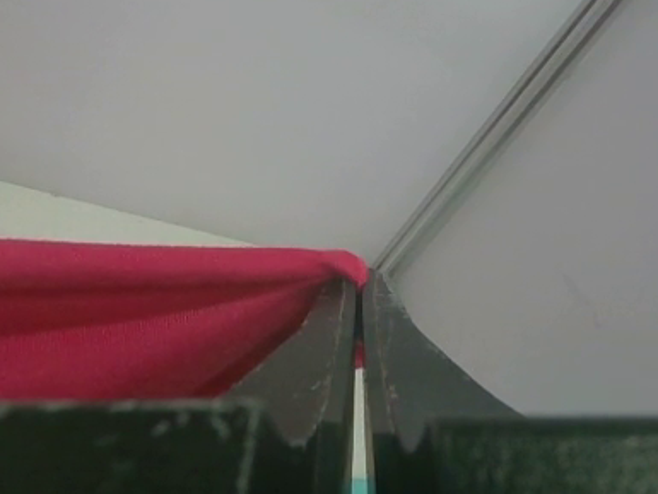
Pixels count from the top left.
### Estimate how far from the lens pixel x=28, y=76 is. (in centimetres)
67.7

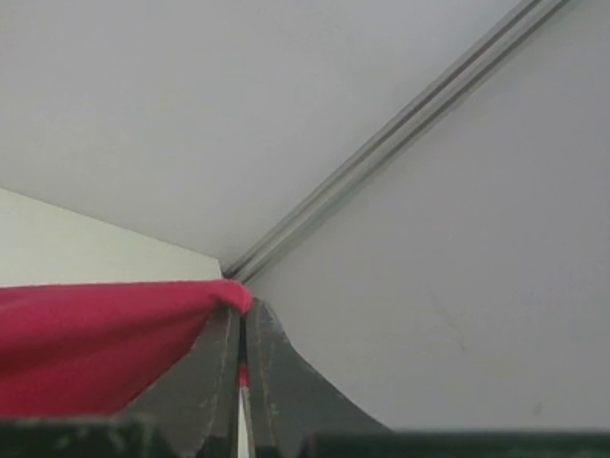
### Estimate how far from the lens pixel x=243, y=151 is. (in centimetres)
77.1

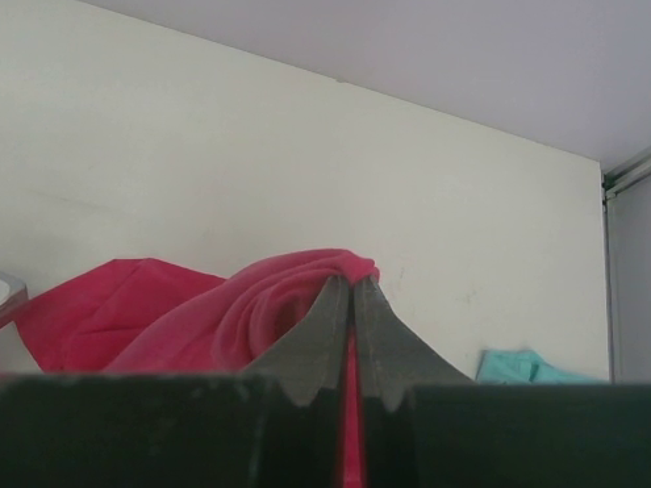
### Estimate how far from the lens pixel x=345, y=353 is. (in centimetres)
9.2

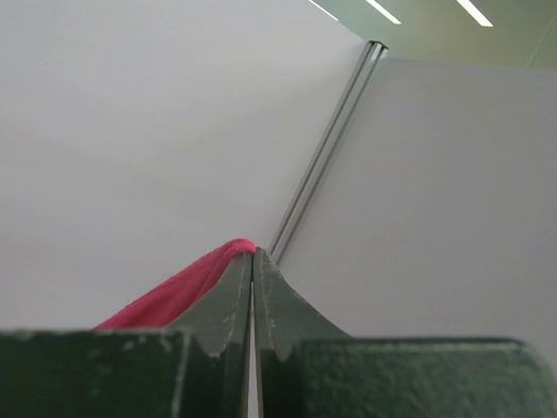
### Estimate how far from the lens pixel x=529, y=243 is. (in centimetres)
54.0

